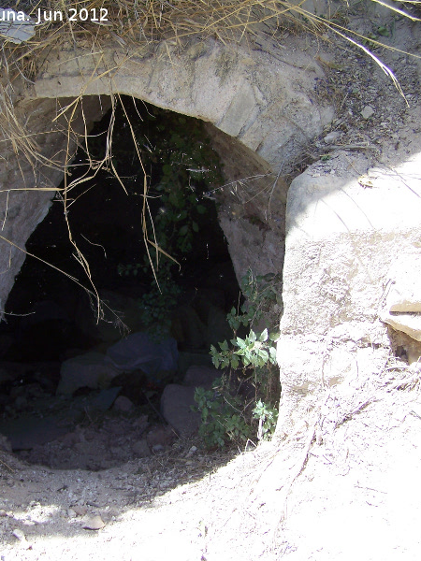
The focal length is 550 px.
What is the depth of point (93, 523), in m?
2.40
